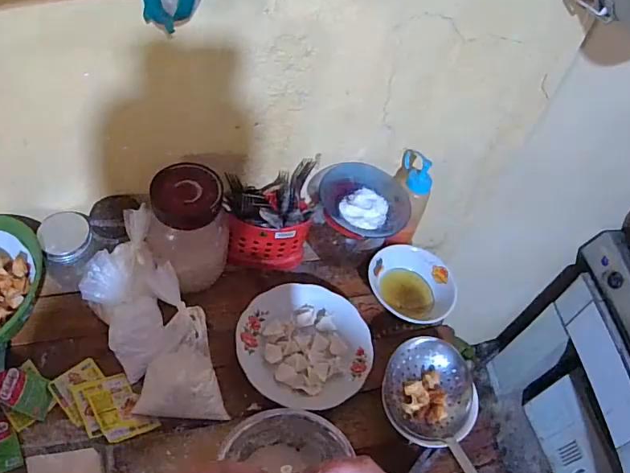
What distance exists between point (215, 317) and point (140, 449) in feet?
0.766

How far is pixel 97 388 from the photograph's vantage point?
0.643 metres

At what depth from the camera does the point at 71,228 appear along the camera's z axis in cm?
71.5

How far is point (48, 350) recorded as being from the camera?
2.215ft

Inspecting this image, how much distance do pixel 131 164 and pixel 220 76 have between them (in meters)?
0.193

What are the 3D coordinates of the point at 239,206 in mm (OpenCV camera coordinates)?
(-115, -46, 757)

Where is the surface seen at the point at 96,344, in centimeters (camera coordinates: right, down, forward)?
(-33.8, 16.5, 70.5)

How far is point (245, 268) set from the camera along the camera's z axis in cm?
88.5

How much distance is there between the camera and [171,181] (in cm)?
67.6

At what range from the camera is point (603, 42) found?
0.719m

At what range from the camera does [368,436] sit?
710 millimetres

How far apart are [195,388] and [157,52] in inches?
17.65

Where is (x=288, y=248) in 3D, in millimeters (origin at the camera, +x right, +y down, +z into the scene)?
(-45, 20, 840)

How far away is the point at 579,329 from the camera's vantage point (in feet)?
4.431

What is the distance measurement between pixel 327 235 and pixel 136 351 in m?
0.365

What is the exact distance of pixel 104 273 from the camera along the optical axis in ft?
2.139
